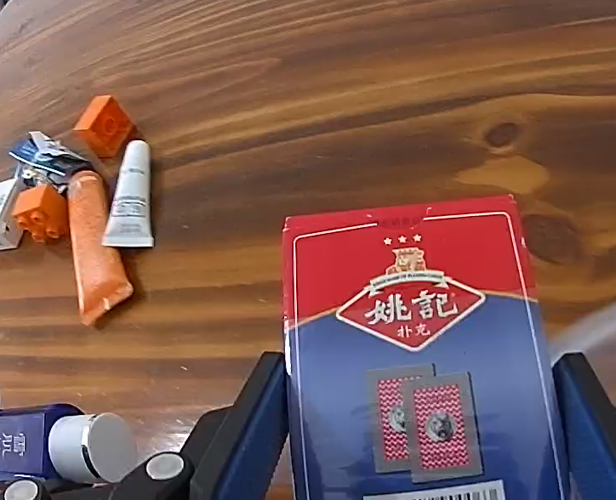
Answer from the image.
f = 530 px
Query: Estimate how far from the lens the card box at (x=424, y=389) is. (Unit: mm) Digits only.
Result: 103
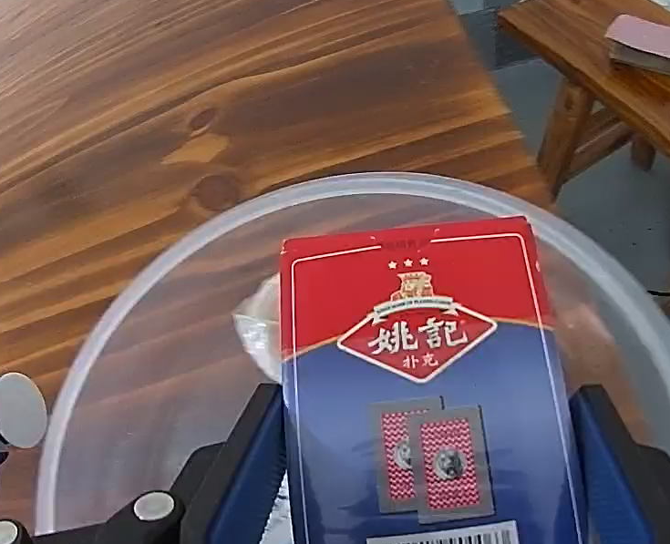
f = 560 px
Query: Estimate how far from the lens the playing-card box at (x=431, y=423) is. (Unit: mm) Digits only.
Result: 104
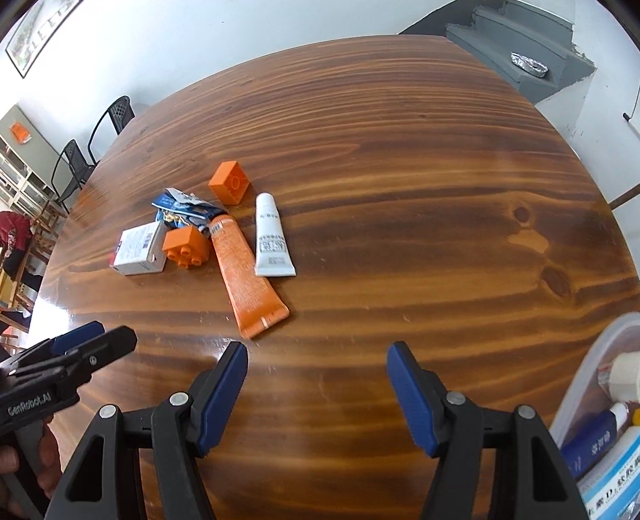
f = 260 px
Query: Estimate how far from the lens the table at (x=407, y=156) is. (Unit: mm) Digits only.
Result: 226
